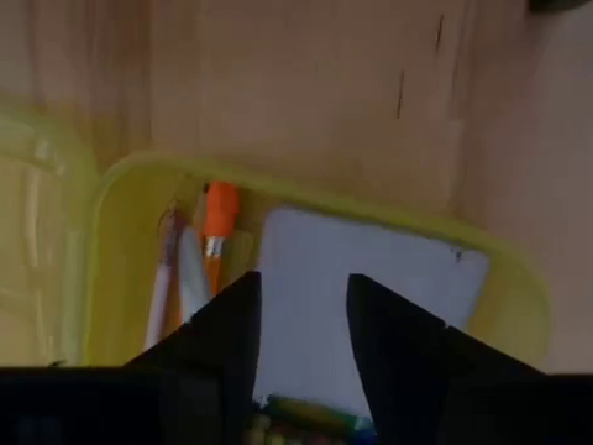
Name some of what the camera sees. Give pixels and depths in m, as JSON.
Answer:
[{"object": "crayon box", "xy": [302, 409], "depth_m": 0.164}, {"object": "orange pencil", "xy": [216, 223], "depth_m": 0.150}]

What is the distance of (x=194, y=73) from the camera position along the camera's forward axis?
0.144m

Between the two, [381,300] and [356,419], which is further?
[356,419]

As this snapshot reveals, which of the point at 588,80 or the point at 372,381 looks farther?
the point at 588,80

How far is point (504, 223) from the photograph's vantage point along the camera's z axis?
0.139 m

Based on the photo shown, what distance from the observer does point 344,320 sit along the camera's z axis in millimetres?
152

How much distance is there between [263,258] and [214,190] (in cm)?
3.2

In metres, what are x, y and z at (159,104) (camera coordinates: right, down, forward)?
(-0.052, -0.044, 0.148)

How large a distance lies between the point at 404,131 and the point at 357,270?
0.051 meters

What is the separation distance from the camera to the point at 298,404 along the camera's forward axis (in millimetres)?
164

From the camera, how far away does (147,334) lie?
0.166 meters

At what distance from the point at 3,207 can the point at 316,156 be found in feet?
0.458

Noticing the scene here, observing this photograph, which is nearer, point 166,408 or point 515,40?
point 166,408

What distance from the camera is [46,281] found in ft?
0.562

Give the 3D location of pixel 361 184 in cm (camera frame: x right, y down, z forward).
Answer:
(2.3, -1.3, 14.3)

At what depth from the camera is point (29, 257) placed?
6.75 inches

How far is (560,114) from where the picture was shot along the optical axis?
0.425ft

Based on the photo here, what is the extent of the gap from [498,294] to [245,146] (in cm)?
10.5
